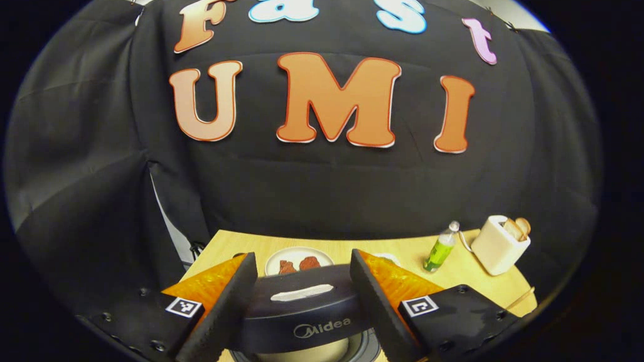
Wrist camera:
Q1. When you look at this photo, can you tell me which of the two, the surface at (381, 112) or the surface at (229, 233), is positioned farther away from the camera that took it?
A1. surface at (229, 233)

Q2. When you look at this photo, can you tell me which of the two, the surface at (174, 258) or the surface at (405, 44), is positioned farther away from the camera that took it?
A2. surface at (174, 258)

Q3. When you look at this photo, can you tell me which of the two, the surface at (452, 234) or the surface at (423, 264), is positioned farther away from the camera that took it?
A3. surface at (423, 264)

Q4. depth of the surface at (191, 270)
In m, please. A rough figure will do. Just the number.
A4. 0.46

